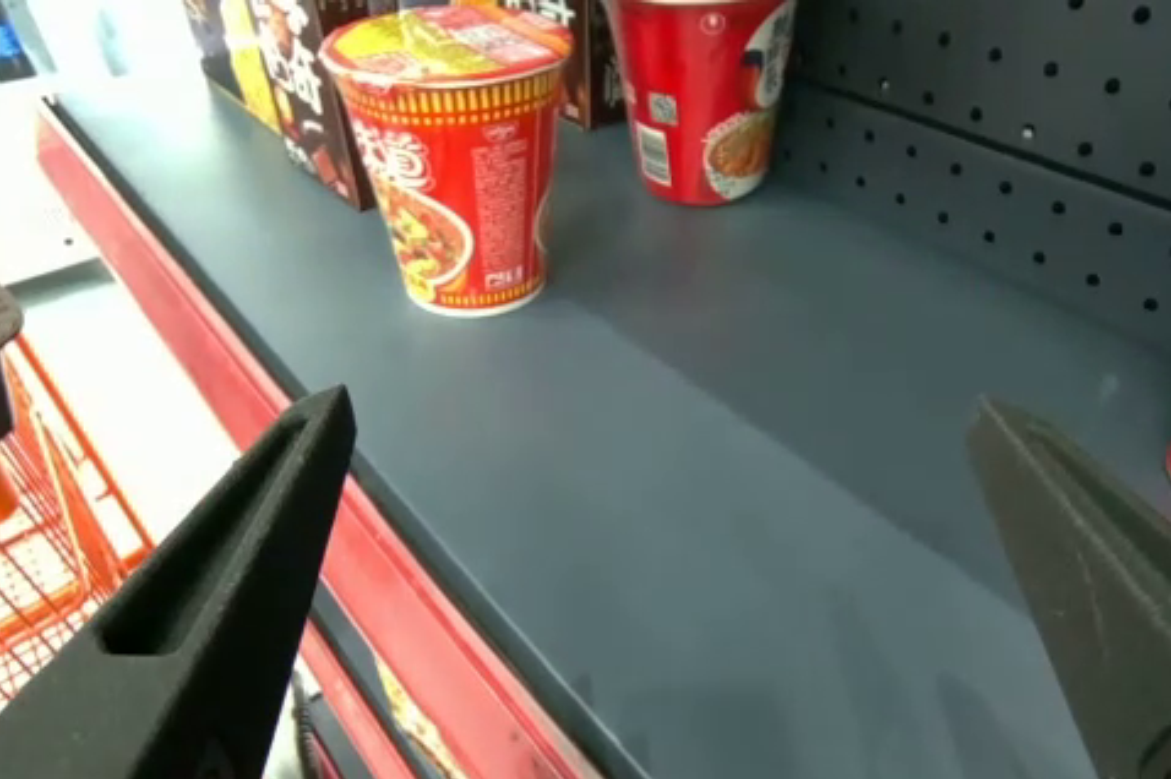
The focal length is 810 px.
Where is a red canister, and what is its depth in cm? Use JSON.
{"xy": [701, 50], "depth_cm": 36.9}
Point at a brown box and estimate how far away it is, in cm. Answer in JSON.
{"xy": [295, 40], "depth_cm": 41.0}
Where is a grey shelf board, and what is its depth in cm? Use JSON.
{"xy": [665, 469], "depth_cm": 27.5}
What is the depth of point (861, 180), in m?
0.423
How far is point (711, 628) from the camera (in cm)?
23.4
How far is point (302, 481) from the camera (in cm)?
10.1
